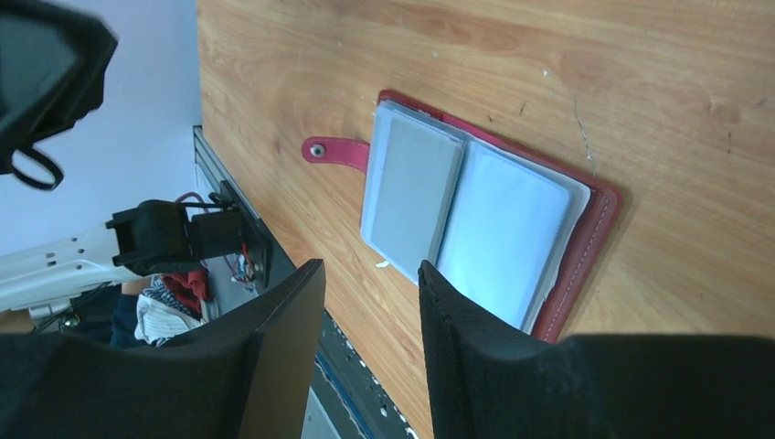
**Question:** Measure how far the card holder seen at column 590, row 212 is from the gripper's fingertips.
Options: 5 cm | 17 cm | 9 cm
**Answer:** 9 cm

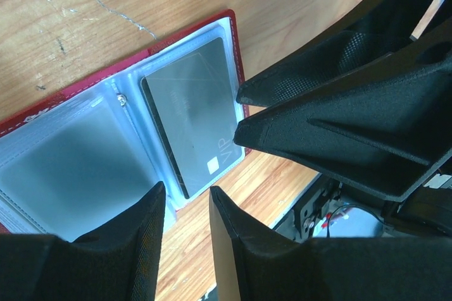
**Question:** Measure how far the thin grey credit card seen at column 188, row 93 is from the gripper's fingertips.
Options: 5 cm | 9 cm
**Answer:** 5 cm

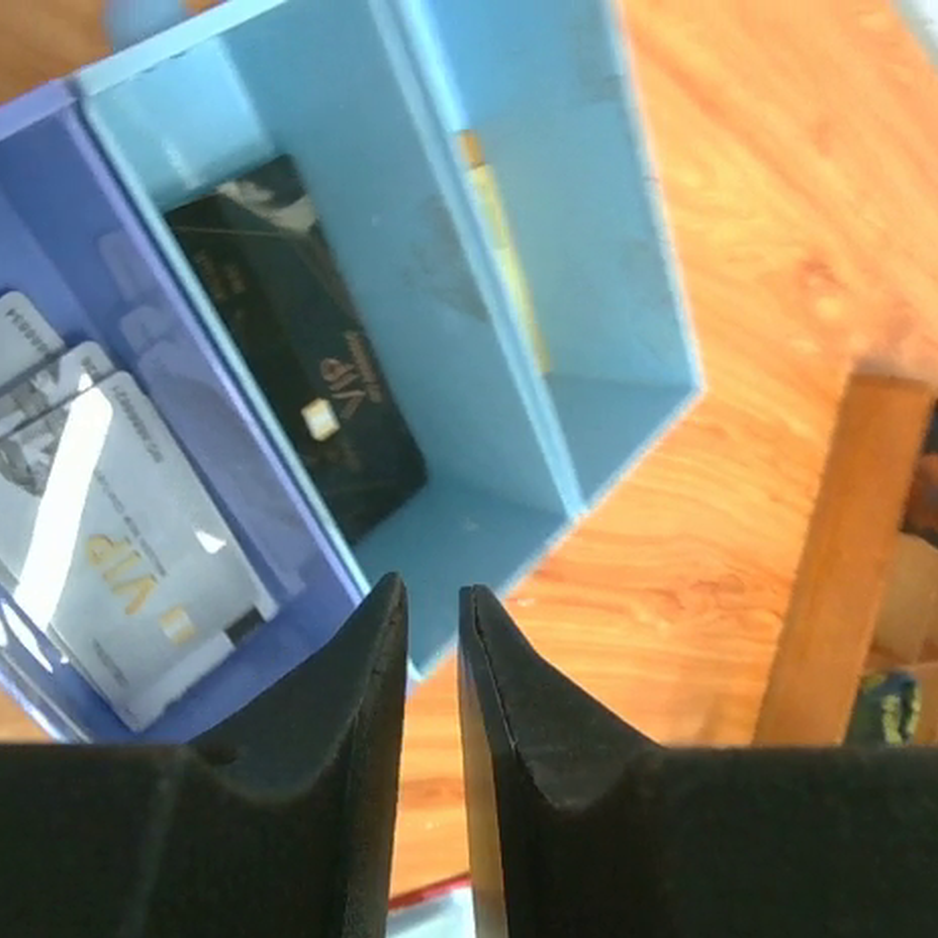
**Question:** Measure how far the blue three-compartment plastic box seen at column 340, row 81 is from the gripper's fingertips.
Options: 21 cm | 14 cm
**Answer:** 14 cm

